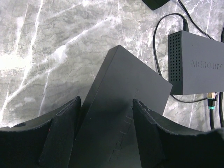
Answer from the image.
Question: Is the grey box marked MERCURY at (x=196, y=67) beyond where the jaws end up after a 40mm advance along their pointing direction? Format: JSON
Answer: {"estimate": true}

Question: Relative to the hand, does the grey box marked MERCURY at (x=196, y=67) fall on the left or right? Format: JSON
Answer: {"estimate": "right"}

